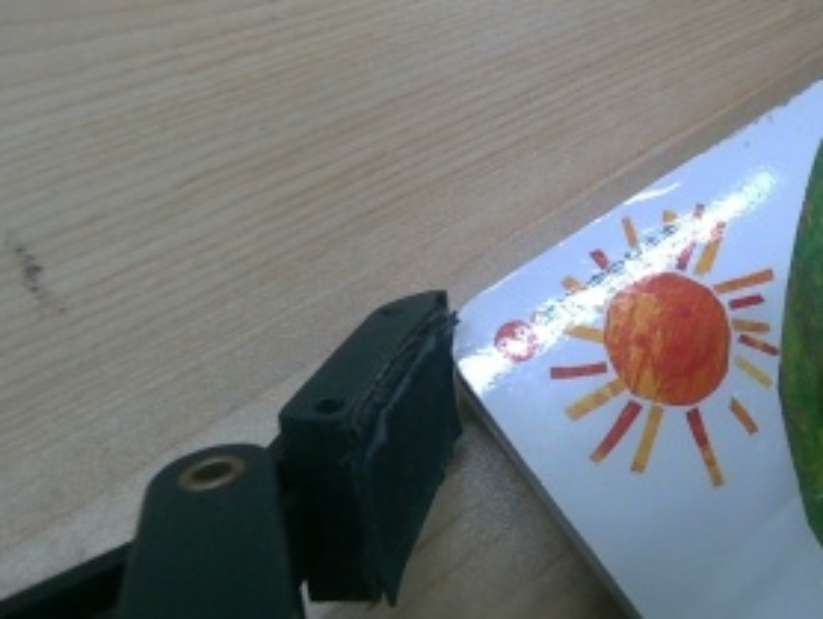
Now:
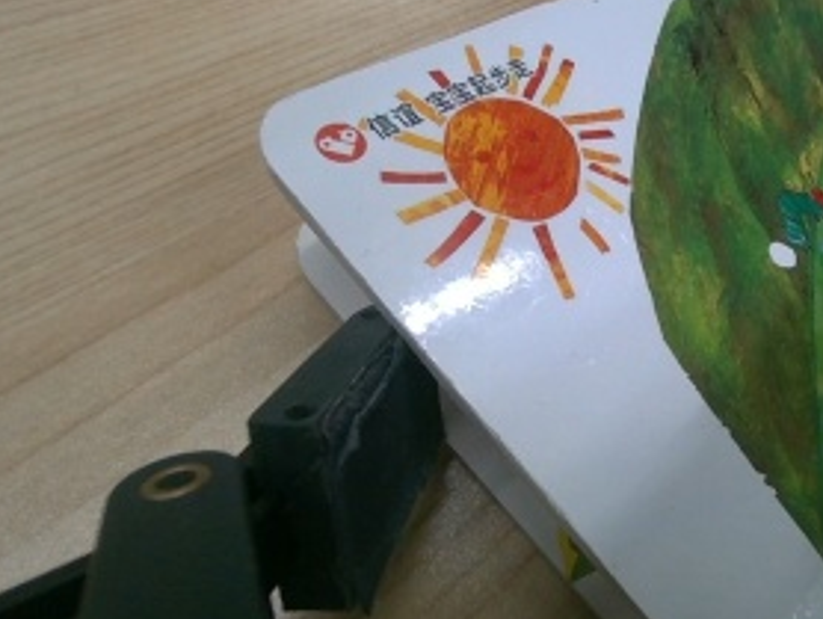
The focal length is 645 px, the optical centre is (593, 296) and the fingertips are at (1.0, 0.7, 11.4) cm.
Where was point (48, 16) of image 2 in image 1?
[237, 55]
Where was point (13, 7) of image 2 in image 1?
[208, 46]
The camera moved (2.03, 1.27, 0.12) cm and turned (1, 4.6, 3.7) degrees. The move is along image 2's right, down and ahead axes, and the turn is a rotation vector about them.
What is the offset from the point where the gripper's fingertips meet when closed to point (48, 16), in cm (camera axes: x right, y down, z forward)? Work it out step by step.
In image 1: (237, 55)
Lens distortion: small
With the camera's turn undone = (237, 55) rotated by (-1, -4.6, -3.7) degrees = (153, 82)
Parallax in x = 153 - 48 = 105 px
Pixels from centre = 153 - 593 = -440 px
Depth = (focal length * move right - pixels from centre * move ahead) / parallax = (645 * 2.03 - (-440) * 0.12) / 105 = (1309.35 - (-52.8)) / 105 = 1362.15 / 105 = 13.0 cm
Right of the camera = (x - centre x) * depth / focal length = (48 - 593) * 13.0 / 645 = -11.0 cm
Down from the camera = (y - centre y) * depth / focal length = (16 - 296) * 13.0 / 645 = -5.6 cm
From the fingertips = (right, down, depth) - fingertips = (-11.0, -5.6, 13.0) - (1.0, 0.7, 11.4) = (-12.0, -6.3, 1.6) cm
Would the fingertips close on that exact spot? no
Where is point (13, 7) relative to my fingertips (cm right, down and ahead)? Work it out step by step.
In image 1: (208, 46)
Lens distortion: small
With the camera's turn undone = (208, 46) rotated by (-1, -4.6, -3.7) degrees = (121, 74)
Parallax in x = 121 - 13 = 108 px
Pixels from centre = 121 - 593 = -472 px
Depth = (focal length * move right - pixels from centre * move ahead) / parallax = (645 * 2.03 - (-472) * 0.12) / 108 = (1309.35 - (-56.64)) / 108 = 1365.99 / 108 = 12.6 cm
Right of the camera = (x - centre x) * depth / focal length = (13 - 593) * 12.6 / 645 = -11.3 cm
Down from the camera = (y - centre y) * depth / focal length = (7 - 296) * 12.6 / 645 = -5.6 cm
From the fingertips = (right, down, depth) - fingertips = (-11.3, -5.6, 12.6) - (1.0, 0.7, 11.4) = (-12.3, -6.3, 1.2) cm
Would the fingertips close on that exact spot? no
